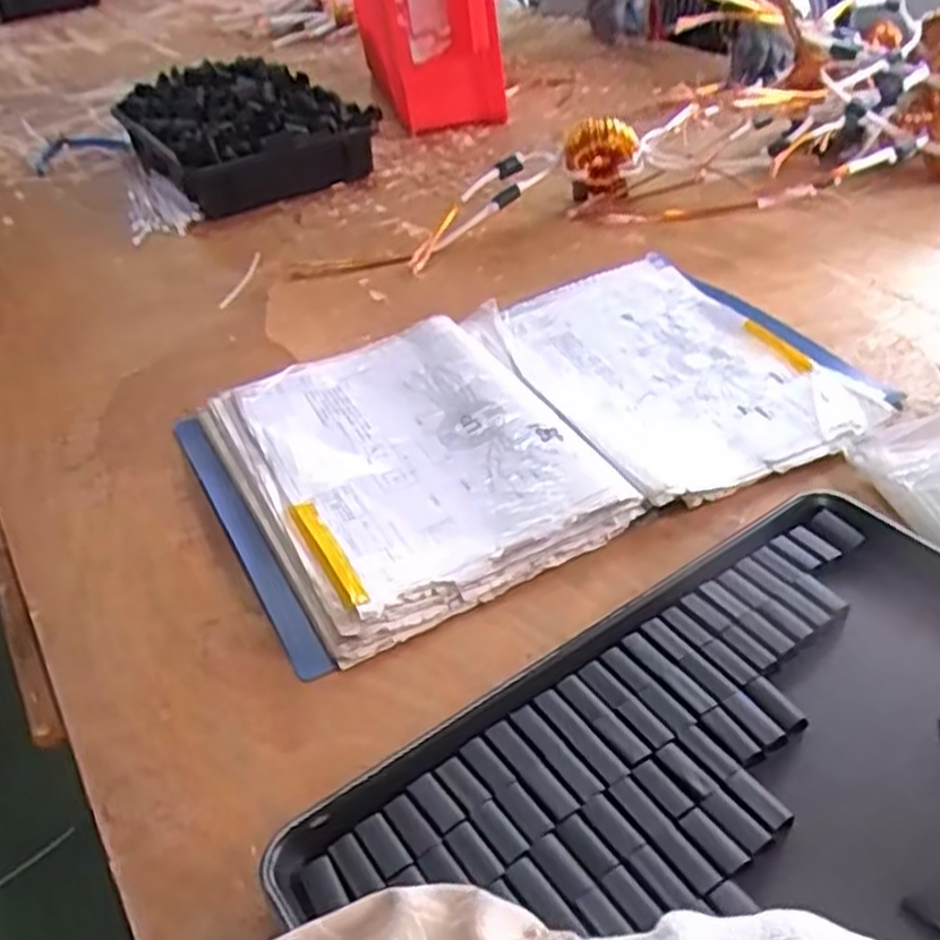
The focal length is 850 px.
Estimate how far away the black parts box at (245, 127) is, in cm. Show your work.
Edges: (145, 169), (376, 107)
Physical size ≈ 32.1 cm
Apparent size = sqrt((376 - 145)^2 + (169 - 107)^2) = 239 px
Depth = focal length * physical size / apparent size = 850 * 32.1 / 239 = 114.2 cm
